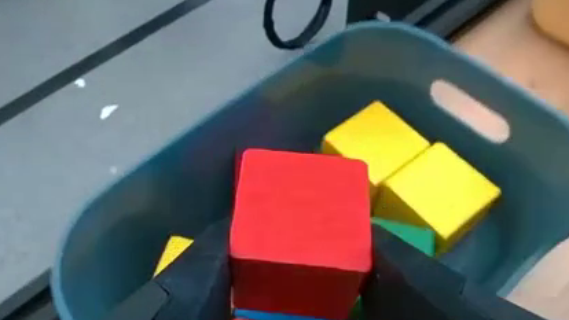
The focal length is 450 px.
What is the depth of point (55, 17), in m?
1.56
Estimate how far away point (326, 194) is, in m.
0.10
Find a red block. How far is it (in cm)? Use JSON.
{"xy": [301, 206], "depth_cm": 9.8}
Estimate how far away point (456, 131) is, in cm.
17.2
